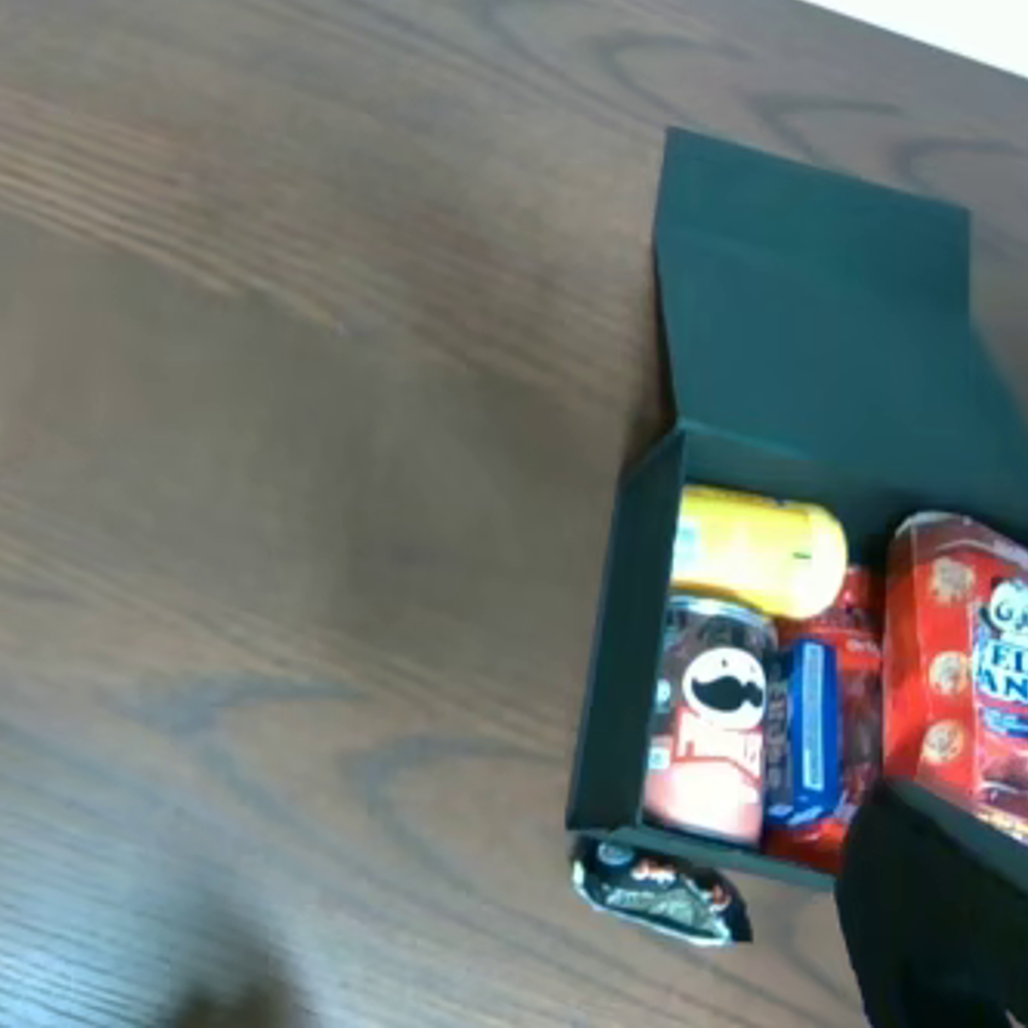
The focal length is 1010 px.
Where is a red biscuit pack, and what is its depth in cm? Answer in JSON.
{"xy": [967, 646], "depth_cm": 43.7}
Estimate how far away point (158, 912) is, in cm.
44.2
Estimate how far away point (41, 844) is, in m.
0.446
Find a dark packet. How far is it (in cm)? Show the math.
Position in the image: (665, 893)
Edge pixels: (576, 865), (749, 922)
Span in the image = √((749 − 576)² + (922 − 865)²) = 182 px
Actual span ≈ 8.1 cm
Distance = focal length × actual span / span in the image = 1010 × 8.1 / 182 = 45.0 cm
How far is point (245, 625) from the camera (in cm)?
48.9
